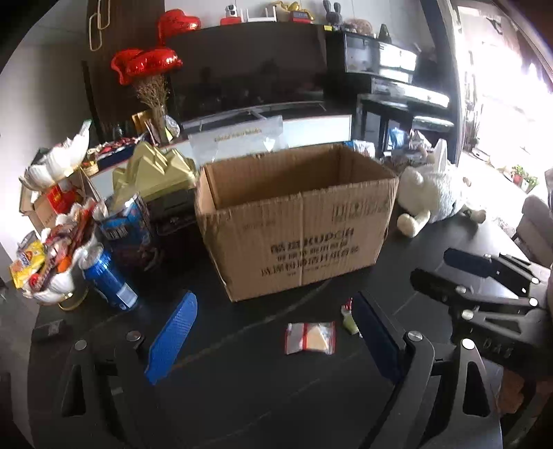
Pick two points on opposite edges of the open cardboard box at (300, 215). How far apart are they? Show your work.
True size ≈ 20.5 cm
Opposite edges: (285, 149), (316, 282)
Size in pixels = √((316 - 285)² + (282 - 149)²) = 137 px
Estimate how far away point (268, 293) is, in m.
0.29
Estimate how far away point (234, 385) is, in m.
0.20
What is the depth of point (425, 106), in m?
1.25
